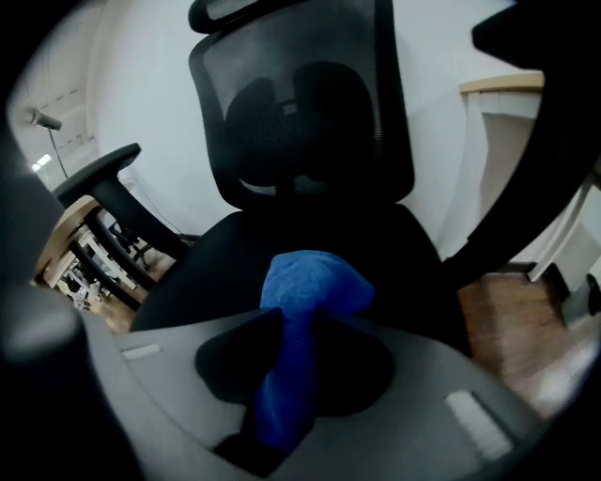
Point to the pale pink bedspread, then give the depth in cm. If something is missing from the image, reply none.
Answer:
none
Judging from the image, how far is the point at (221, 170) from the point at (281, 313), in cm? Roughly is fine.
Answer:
Roughly 39 centimeters
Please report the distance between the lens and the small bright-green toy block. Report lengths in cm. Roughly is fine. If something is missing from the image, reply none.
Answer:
none
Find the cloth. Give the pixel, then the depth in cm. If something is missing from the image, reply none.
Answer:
(299, 311), 10 centimeters
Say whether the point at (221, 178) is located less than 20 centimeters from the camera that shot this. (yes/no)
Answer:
No
